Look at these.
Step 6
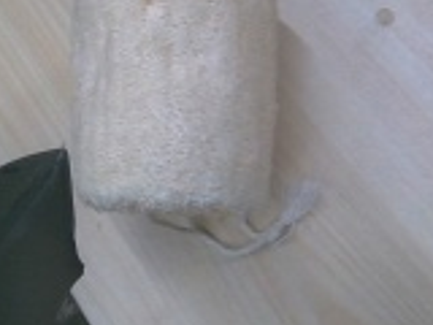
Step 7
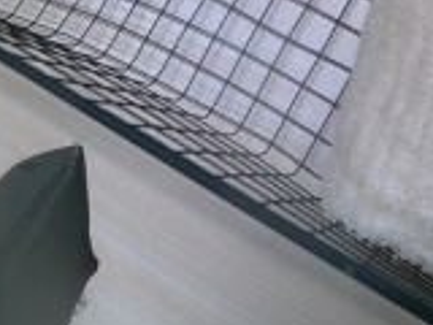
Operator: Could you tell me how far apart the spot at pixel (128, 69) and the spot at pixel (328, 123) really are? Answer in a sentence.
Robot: The spot at pixel (328, 123) lies at a distance from the spot at pixel (128, 69) of about 84 mm.
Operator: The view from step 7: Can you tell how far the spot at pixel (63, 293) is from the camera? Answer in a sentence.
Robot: The spot at pixel (63, 293) is at a depth of 88 mm.
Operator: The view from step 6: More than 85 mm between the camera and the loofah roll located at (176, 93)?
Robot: yep
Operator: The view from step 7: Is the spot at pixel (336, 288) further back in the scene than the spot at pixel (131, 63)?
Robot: nope
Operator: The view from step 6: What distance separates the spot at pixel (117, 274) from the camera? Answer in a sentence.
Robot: Measured from the camera, the spot at pixel (117, 274) is 218 mm away.
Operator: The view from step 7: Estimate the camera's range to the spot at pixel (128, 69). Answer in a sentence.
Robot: The distance between the camera and the spot at pixel (128, 69) comes out to 236 mm.
